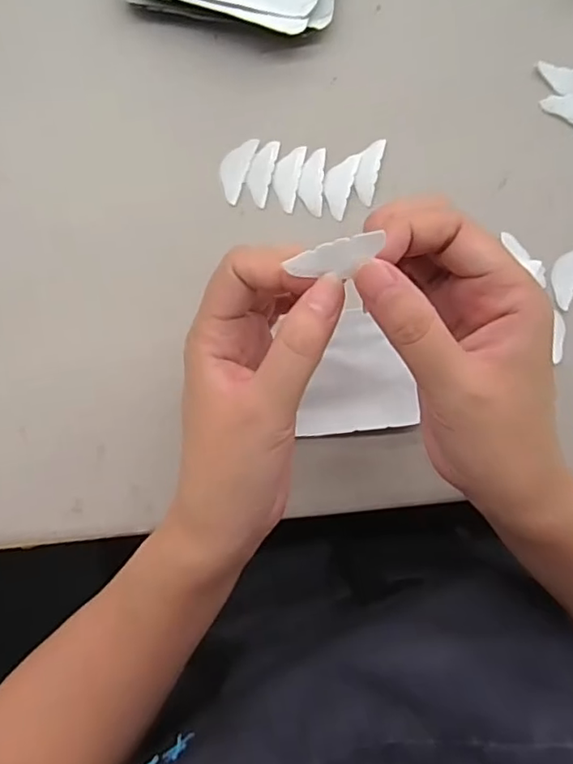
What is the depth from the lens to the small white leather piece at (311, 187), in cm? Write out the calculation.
Edges: (318, 149), (314, 216)
True size parallel to the image plane: about 4.1 cm
Size in pixels = sqrt((318 - 314)^2 + (216 - 149)^2) = 67 px
Focal length: about 570 px
Distance from the camera = focal length * true size / size in pixels = 570 * 4.1 / 67 = 34.9 cm
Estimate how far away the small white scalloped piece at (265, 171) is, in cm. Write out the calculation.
Edges: (274, 141), (257, 207)
True size parallel to the image plane: about 4.1 cm
Size in pixels = sqrt((274 - 257)^2 + (207 - 141)^2) = 68 px
Distance from the camera = focal length * true size / size in pixels = 570 * 4.1 / 68 = 34.4 cm
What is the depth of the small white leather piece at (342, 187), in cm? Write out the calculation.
Edges: (356, 154), (337, 221)
True size parallel to the image plane: about 4.2 cm
Size in pixels = sqrt((356 - 337)^2 + (221 - 154)^2) = 70 px
Distance from the camera = focal length * true size / size in pixels = 570 * 4.2 / 70 = 34.2 cm
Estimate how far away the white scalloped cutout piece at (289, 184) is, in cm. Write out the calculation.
Edges: (303, 146), (288, 214)
True size parallel to the image plane: about 4.2 cm
Size in pixels = sqrt((303 - 288)^2 + (214 - 146)^2) = 70 px
Distance from the camera = focal length * true size / size in pixels = 570 * 4.2 / 70 = 34.2 cm
